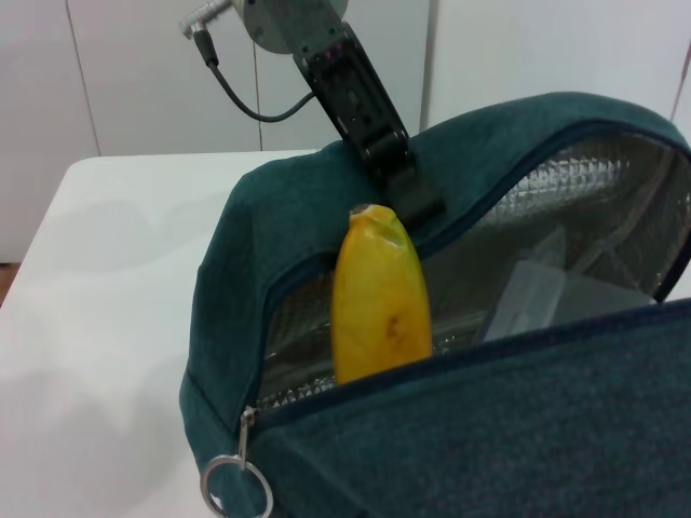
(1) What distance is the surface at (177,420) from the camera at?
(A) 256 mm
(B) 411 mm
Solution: (B)
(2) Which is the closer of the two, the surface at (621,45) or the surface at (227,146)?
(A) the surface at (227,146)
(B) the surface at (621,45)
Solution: (B)
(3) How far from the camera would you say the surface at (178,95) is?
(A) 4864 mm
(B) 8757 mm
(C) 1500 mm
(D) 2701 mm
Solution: (C)
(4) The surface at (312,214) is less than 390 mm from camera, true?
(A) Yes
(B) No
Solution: (A)
